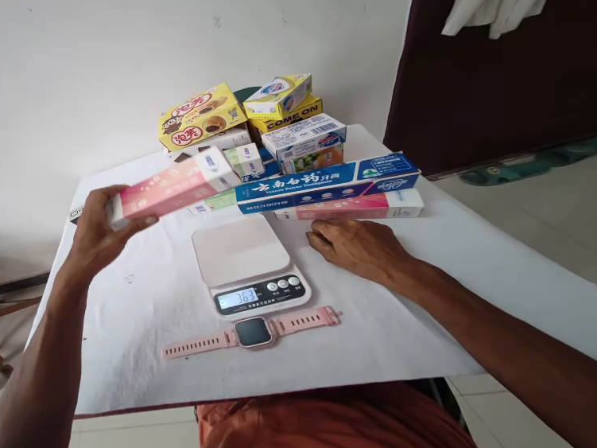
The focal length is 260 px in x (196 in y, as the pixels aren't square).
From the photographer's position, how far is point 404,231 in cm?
42.4

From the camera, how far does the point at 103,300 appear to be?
0.37 m

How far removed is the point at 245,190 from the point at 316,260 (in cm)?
16.7

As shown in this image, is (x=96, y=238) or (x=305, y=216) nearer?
(x=96, y=238)

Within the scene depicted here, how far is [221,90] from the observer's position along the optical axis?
399 mm

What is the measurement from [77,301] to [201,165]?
25.0cm

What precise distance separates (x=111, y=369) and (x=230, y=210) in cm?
36.6

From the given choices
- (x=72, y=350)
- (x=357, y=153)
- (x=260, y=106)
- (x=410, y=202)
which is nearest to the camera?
(x=72, y=350)

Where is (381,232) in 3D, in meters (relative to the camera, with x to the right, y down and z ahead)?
(0.093, 0.011, 0.376)

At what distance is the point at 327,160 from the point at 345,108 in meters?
0.49

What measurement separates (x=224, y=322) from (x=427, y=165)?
121.2cm

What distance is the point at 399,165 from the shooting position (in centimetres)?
39.7

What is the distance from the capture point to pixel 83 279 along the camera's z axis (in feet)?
0.75

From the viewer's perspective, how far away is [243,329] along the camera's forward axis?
337 millimetres

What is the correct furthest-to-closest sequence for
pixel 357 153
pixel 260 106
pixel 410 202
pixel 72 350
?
pixel 357 153
pixel 410 202
pixel 260 106
pixel 72 350

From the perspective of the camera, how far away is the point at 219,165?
265 mm

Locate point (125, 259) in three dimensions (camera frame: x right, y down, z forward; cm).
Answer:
(-31.9, 9.8, 42.6)

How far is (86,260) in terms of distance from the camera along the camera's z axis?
0.23 m

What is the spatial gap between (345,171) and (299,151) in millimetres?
72

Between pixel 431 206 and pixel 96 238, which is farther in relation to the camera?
pixel 431 206

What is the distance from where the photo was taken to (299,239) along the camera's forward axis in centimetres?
42.8

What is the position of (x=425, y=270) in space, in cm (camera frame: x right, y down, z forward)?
(12.1, 6.2, 34.5)
